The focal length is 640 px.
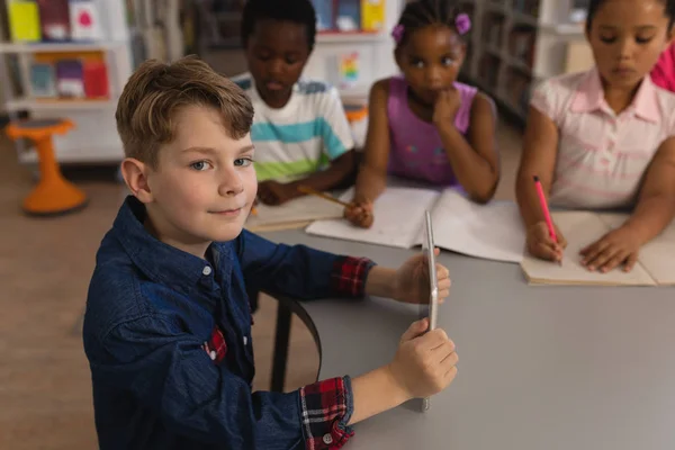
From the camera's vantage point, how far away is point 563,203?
4.33ft

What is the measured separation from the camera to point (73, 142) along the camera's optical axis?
11.5 ft

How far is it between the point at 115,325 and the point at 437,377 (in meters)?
0.34

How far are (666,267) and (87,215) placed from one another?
2661 millimetres

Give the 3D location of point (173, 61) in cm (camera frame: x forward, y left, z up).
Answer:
(76, 19, 19)

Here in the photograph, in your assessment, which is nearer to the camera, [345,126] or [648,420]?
[648,420]

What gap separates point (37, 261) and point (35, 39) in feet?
4.11

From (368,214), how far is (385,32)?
2.51m

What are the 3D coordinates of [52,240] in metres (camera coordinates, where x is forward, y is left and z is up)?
(2.79, 1.24, -0.07)

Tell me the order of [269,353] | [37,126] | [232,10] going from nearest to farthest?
[269,353] < [37,126] < [232,10]

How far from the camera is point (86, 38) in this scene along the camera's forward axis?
318 cm

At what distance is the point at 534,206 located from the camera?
116 cm

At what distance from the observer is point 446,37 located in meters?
1.30

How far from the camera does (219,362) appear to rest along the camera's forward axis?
821 millimetres

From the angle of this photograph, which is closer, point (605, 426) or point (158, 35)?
point (605, 426)

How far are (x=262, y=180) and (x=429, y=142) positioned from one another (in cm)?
39

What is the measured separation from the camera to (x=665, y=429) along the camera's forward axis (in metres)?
0.67

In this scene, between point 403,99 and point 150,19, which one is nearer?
point 403,99

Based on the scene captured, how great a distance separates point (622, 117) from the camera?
1228 millimetres

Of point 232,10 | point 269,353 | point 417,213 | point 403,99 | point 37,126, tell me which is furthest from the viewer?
point 232,10

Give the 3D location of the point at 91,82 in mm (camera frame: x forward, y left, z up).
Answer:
(3275, 1257, 728)

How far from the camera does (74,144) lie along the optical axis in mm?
3516

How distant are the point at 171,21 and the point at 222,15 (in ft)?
8.07
